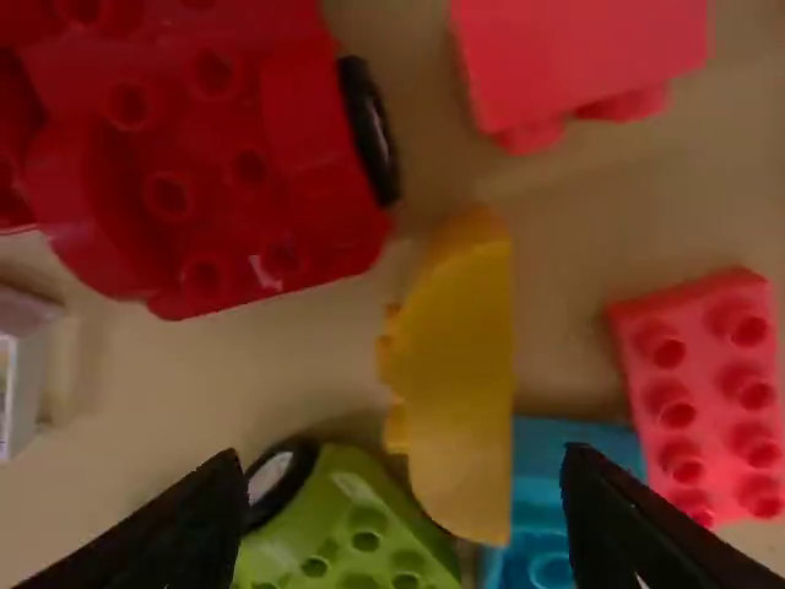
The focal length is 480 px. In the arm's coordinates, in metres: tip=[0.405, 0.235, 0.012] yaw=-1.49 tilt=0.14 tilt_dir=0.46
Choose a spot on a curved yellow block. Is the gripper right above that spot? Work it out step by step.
Curved yellow block: pixel (460, 381)
Going straight down, the gripper lands at: (405, 469)
Gap right in the picture ~ 0.010 m
Gap up in the picture ~ 0.020 m
Picture right, in the arm's axes = (cos(yaw), sin(yaw)) = (cos(-1.49), sin(-1.49)) = (0.081, -0.997)
Picture up, in the arm's axes = (-sin(yaw), cos(yaw)) = (0.997, 0.081)
Move = gap right * picture right + gap up * picture up = 0.010 * (0.081, -0.997) + 0.020 * (0.997, 0.081) = (0.021, -0.008) m
Target = tip + move = (0.405, 0.235) + (0.021, -0.008) = (0.426, 0.227) m
Distance to move = sqrt(0.021**2 + (-0.008)**2) = 0.022 m
Lined up (within 0.02 m)? 0.022 >= 0.02, so no
